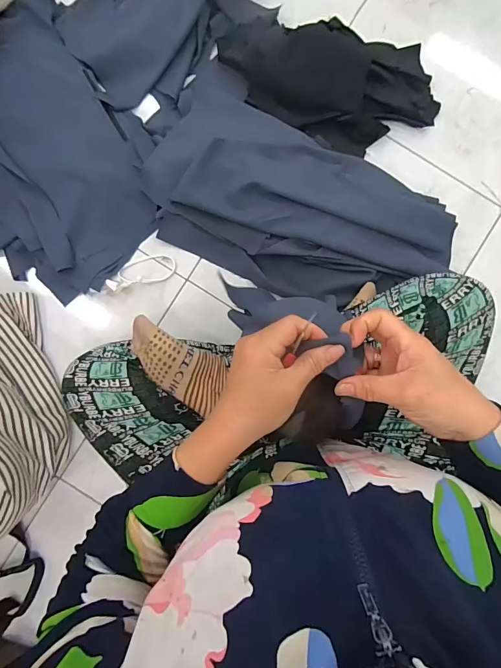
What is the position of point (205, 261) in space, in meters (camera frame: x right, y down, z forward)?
(-0.077, -0.125, 0.628)

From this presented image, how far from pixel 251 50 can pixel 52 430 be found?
68.6cm

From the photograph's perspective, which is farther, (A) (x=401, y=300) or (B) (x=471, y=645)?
(A) (x=401, y=300)

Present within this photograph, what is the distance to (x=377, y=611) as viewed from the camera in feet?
0.624

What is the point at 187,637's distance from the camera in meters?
0.202

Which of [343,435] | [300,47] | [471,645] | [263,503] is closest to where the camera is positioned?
[471,645]

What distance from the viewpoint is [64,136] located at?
0.618m

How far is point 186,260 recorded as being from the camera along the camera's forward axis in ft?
2.060

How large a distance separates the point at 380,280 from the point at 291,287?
145 millimetres

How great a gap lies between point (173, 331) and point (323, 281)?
26.9 centimetres

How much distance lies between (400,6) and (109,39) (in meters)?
0.511

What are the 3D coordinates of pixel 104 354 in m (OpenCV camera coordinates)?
(-0.203, 0.028, 0.509)

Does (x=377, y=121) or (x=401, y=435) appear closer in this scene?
(x=401, y=435)

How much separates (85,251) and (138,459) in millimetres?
366

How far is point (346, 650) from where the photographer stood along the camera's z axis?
180mm

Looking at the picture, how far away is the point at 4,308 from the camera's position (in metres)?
0.612

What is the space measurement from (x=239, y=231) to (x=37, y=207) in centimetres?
33.9

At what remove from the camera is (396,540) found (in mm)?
225

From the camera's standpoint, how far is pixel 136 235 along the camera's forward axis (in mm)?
674

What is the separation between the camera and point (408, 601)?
0.633ft

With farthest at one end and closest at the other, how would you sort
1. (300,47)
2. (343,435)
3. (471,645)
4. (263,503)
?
(300,47) → (343,435) → (263,503) → (471,645)

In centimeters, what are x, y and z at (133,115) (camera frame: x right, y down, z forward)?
(-20.0, -37.2, 62.1)

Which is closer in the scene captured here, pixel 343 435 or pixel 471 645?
pixel 471 645
